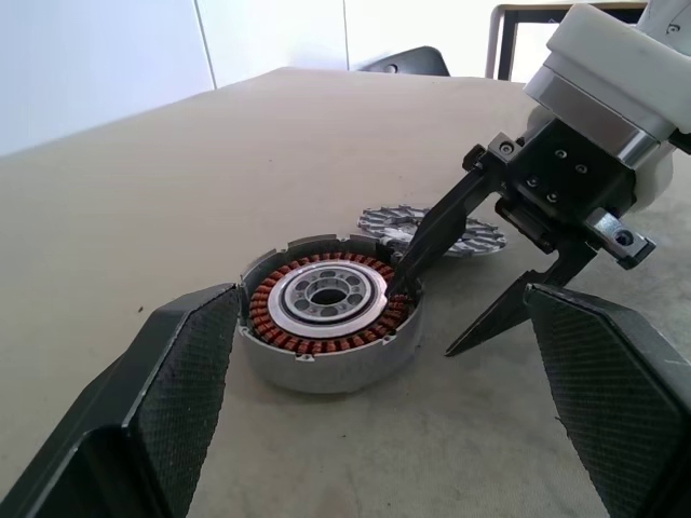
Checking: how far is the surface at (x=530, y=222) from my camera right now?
185 mm.
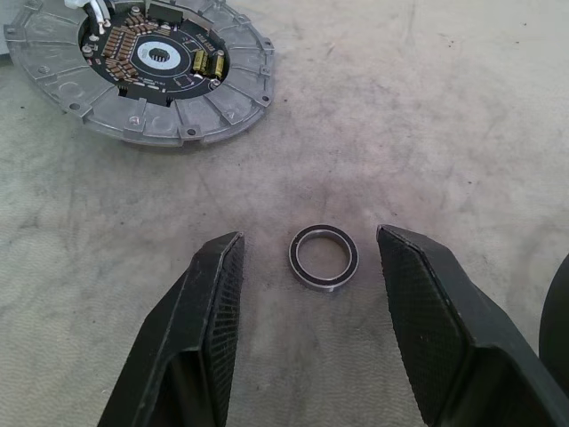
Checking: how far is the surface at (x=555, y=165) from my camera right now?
148 mm.
